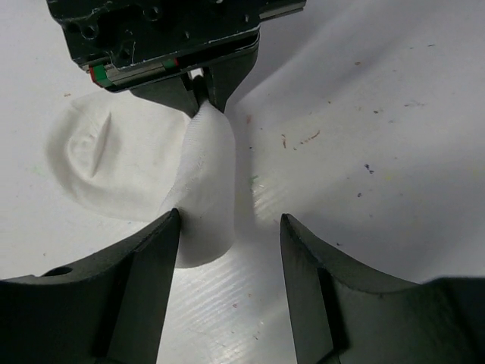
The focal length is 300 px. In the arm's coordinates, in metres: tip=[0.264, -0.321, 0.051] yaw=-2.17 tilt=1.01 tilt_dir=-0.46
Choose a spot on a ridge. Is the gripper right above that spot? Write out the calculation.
Ridge: at (206, 183)
Where the gripper would land: (239, 218)
Offset right in the image ≈ -0.013 m
Offset up in the image ≈ 0.019 m
Image right, in the arm's axes = (cos(yaw), sin(yaw)) = (cos(-2.17), sin(-2.17)) = (-0.564, -0.826)
Image up, in the arm's axes = (-sin(yaw), cos(yaw)) = (0.826, -0.564)
Move = offset right × image right + offset up × image up = -0.013 × (-0.564, -0.826) + 0.019 × (0.826, -0.564) = (0.023, 0.000) m
New position = tip + move = (0.264, -0.321) + (0.023, 0.000) = (0.287, -0.321) m
Length of the move = √(0.023² + 0.000²) = 0.023 m
Lined up (within 0.02 m)? 0.023 ≥ 0.02, so no
